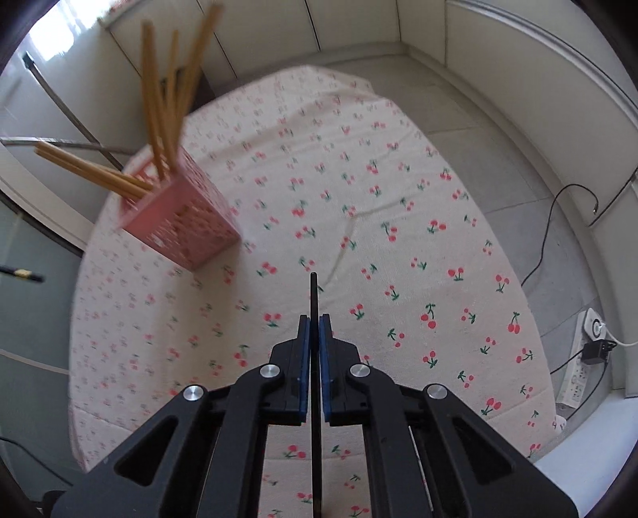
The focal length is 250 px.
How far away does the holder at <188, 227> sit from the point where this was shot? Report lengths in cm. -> 19.1
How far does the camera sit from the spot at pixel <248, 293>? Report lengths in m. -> 0.210
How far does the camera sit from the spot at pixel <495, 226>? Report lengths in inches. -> 17.0
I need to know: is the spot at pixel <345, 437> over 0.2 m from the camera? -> no
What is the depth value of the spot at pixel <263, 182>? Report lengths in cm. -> 26.0
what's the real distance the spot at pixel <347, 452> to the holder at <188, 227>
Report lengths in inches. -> 8.7
